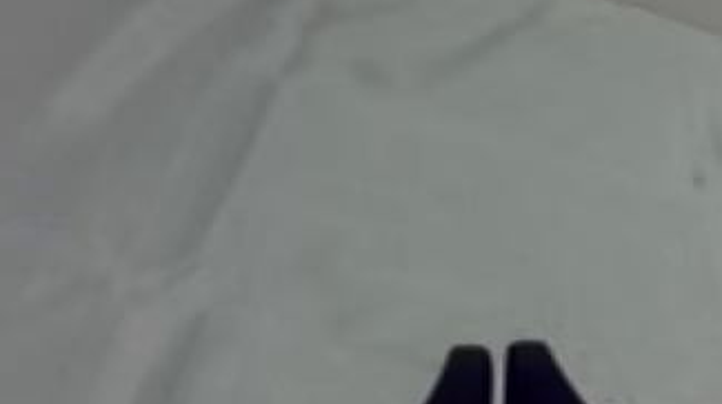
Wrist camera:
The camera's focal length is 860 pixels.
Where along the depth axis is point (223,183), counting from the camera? 16.3 inches
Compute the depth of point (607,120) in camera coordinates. 20.6 inches
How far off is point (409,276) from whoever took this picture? 15.4 inches
